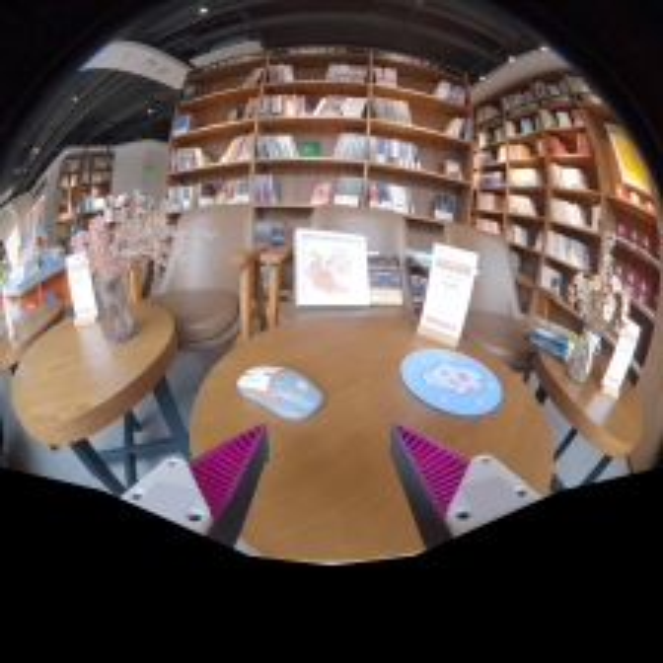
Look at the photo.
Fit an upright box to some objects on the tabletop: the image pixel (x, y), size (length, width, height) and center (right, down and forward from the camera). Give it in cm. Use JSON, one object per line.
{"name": "computer mouse", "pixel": [285, 392], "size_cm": [12.3, 4.9, 3.5], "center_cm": [-7.5, 8.5, 35.3]}

